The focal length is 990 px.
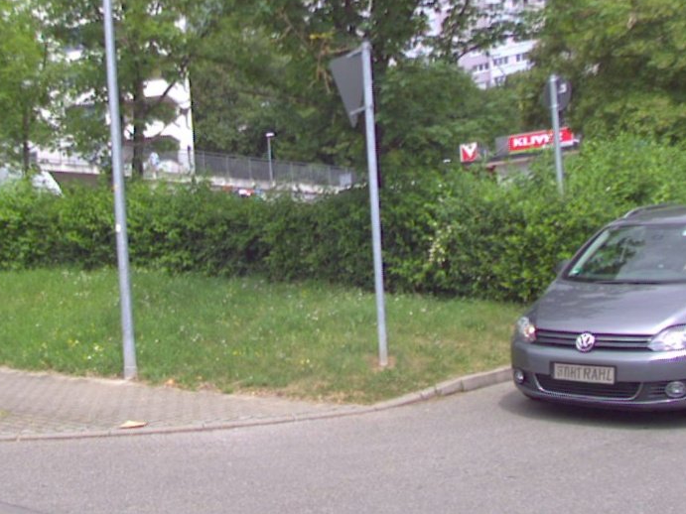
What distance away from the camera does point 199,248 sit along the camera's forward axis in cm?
1544

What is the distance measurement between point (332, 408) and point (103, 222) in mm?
8782

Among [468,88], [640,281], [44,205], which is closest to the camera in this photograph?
[640,281]

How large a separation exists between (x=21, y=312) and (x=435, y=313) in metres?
6.68

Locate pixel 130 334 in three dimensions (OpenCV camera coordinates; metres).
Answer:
(-2.31, 0.83, 10.55)

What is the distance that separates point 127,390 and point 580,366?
187 inches

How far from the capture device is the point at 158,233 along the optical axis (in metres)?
15.6

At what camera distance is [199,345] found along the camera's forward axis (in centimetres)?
1124

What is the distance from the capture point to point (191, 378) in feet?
33.9

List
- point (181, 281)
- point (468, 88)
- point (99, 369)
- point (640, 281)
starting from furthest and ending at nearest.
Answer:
point (181, 281) > point (468, 88) > point (99, 369) > point (640, 281)

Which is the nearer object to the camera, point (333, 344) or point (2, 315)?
point (333, 344)

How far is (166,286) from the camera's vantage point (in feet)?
47.8

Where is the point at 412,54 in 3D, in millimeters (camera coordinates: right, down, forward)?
(875, -2578, 13190)

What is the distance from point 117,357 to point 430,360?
3.66 meters

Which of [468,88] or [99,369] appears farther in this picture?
[468,88]

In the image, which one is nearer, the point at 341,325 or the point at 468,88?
the point at 341,325

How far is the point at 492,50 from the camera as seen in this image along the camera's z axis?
13826 millimetres

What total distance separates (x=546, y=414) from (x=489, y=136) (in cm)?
566

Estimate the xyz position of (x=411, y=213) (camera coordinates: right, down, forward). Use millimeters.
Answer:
(847, -541, 12895)

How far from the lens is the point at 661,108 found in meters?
16.5

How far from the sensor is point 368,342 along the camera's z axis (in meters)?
10.5

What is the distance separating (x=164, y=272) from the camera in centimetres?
1543

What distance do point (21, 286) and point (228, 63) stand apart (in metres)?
5.46
